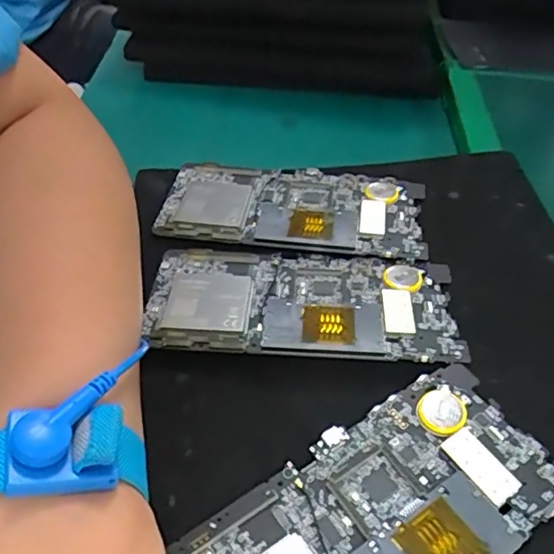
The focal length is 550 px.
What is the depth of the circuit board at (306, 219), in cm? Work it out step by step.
Endpoints: (153, 222), (428, 248)
Actual size: about 16.3 cm
Size in the image = sqrt((428 - 153)^2 + (248 - 222)^2) = 276 px
Distance from the camera = focal length * actual size / size in the image = 550 * 16.3 / 276 = 32.5 cm
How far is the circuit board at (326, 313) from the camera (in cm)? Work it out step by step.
Endpoints: (145, 308), (458, 327)
Actual size: about 15.7 cm
Size in the image = sqrt((458 - 145)^2 + (327 - 308)^2) = 314 px
Distance from the camera = focal length * actual size / size in the image = 550 * 15.7 / 314 = 27.5 cm
